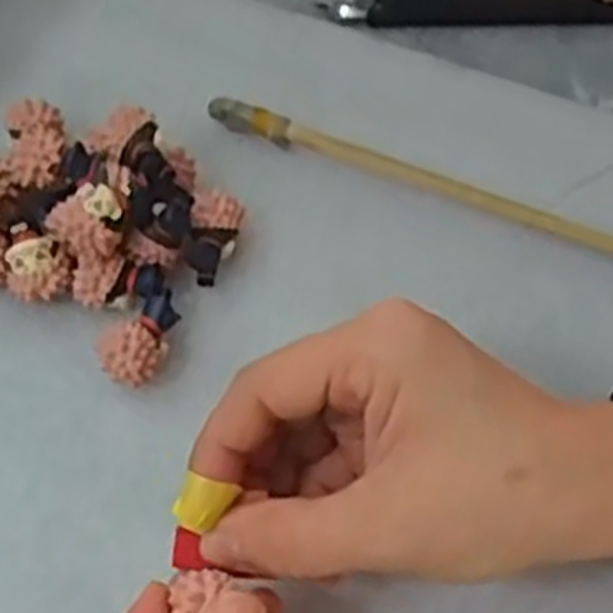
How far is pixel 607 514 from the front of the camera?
27.2cm

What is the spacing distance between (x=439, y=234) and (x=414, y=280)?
0.020 m

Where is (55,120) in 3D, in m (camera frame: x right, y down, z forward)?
(-0.089, -0.066, 0.402)

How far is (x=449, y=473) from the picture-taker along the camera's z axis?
267 millimetres

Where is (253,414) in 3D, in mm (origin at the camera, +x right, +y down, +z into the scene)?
(-13, 27, 282)

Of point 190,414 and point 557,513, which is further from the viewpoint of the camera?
point 190,414

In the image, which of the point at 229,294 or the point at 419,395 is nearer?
the point at 419,395

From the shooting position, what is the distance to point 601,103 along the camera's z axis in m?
0.425

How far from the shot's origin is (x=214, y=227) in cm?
37.6

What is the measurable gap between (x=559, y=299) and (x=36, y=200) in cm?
18.2

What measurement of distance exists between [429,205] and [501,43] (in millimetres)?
93

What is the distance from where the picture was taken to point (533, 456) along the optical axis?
0.880ft

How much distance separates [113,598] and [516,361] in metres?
0.150

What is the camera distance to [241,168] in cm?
40.9

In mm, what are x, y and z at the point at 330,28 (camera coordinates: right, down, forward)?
(9, -108, 448)

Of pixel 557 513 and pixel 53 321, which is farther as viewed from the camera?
pixel 53 321

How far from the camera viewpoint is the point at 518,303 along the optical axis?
1.237 ft

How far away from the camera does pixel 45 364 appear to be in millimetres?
365

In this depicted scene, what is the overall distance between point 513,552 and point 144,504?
0.121 m

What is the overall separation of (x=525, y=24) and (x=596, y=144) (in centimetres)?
6.6

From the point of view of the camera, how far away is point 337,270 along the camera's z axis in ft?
1.267
